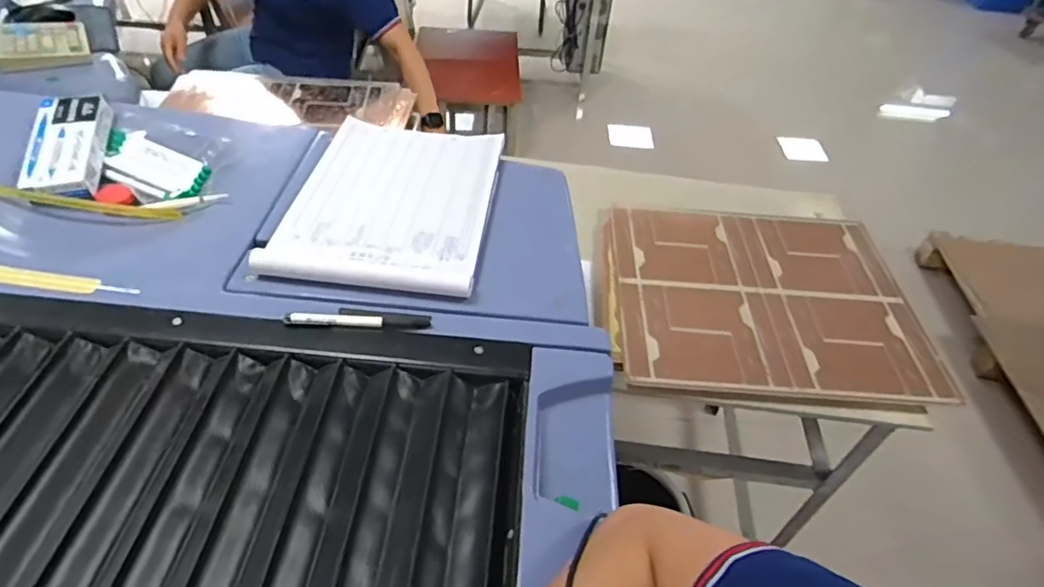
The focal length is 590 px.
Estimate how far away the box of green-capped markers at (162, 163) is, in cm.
71.5
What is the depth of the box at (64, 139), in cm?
69.5
